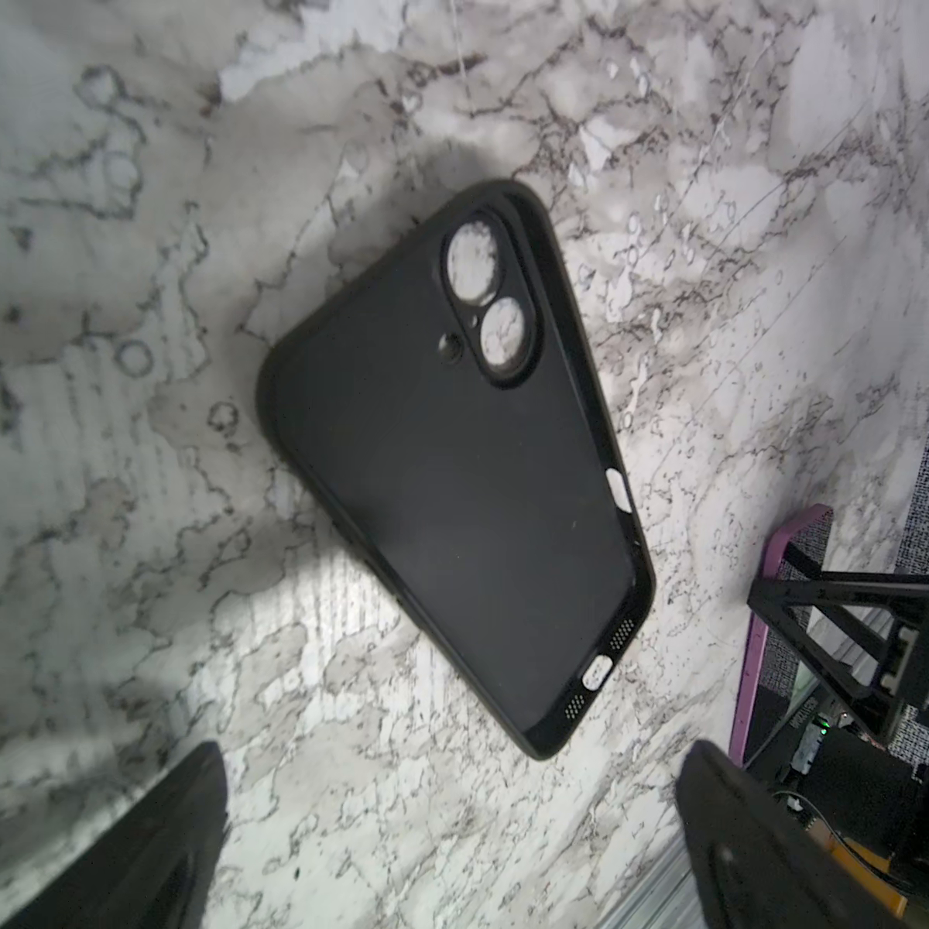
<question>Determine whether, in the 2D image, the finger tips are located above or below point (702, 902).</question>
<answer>above</answer>
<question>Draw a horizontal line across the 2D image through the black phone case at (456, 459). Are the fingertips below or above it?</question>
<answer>below</answer>
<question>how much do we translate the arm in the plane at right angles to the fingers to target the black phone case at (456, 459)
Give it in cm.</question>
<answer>right: 0.4 cm, then up: 3.4 cm</answer>
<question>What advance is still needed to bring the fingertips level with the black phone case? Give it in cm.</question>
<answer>around 5.4 cm</answer>
